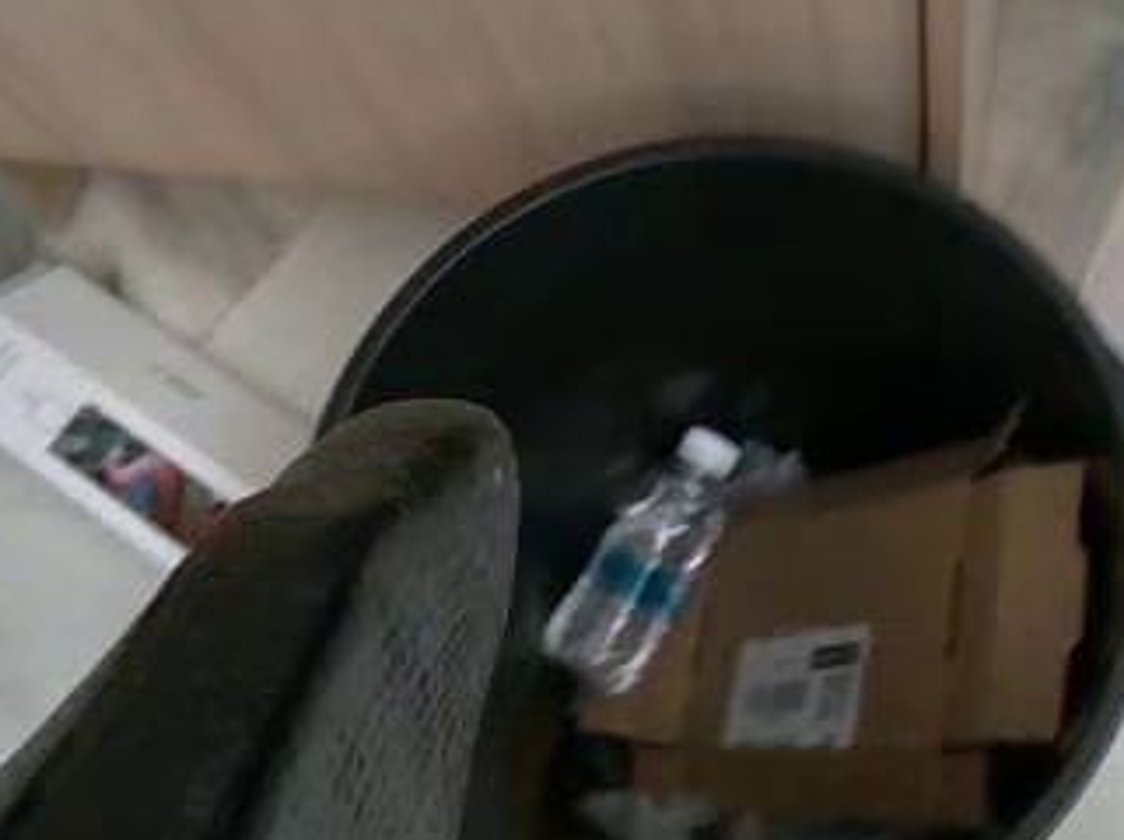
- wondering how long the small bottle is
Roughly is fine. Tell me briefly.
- The estimated length of the small bottle is 5 in.
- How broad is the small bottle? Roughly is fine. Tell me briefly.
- From the image, the width of the small bottle is estimated at 2 in.
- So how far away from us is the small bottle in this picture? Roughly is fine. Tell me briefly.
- The small bottle appears at a camera distance of 27 in.
